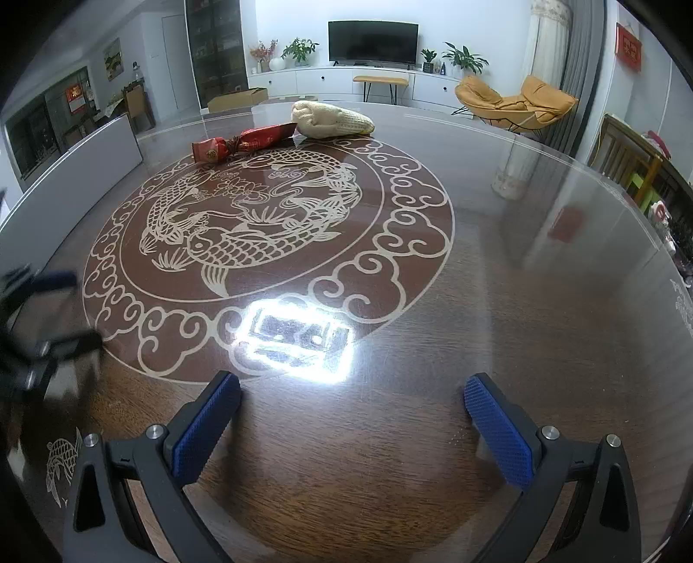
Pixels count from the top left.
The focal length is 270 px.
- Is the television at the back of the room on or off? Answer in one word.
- Off
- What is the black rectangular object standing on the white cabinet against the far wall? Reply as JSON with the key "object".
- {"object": "television"}
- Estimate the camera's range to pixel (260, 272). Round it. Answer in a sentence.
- Pixel (260, 272) appears at a camera distance of 15 cm.
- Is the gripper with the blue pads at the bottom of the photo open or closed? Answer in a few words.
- It is open.
